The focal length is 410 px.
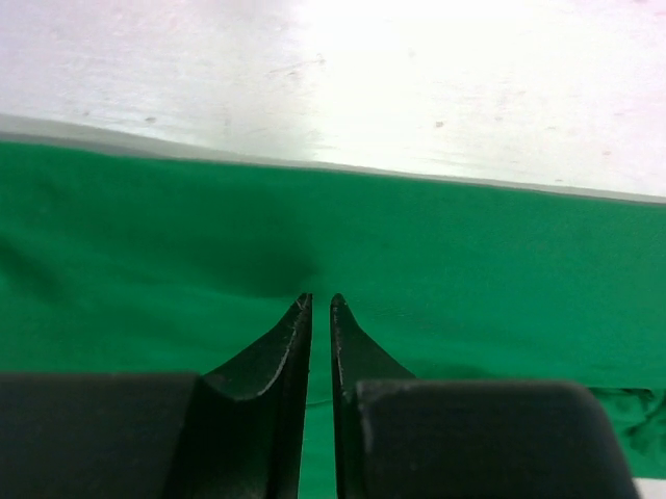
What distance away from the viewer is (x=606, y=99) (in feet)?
0.492

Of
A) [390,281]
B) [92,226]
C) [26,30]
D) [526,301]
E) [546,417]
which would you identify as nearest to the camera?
[546,417]

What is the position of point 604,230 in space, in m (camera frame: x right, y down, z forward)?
(0.119, -0.010, 0.180)

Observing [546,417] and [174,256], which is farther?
[174,256]

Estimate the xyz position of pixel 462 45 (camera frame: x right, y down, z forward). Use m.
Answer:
(0.040, -0.068, 0.131)

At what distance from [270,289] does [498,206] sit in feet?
0.324

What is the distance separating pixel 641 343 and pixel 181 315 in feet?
0.790

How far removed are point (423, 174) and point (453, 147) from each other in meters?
0.014

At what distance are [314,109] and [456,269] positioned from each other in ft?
0.299

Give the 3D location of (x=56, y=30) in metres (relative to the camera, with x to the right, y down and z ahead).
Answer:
(-0.077, -0.061, 0.110)

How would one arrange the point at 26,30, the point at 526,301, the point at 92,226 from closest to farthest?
the point at 26,30, the point at 92,226, the point at 526,301

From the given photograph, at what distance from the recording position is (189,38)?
11.6cm

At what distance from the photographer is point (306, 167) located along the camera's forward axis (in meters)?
0.143

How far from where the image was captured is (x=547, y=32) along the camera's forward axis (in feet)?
0.438

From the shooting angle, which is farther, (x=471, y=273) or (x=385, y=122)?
(x=471, y=273)

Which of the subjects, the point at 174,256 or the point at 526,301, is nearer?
the point at 174,256

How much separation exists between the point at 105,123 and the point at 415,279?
127mm

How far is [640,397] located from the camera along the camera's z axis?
0.244 metres

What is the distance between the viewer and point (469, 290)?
18.3 cm

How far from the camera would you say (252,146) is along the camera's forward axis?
0.445 ft

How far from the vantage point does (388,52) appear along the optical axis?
128mm

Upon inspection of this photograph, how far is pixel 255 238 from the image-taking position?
0.152 metres

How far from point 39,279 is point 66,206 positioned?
3.0cm
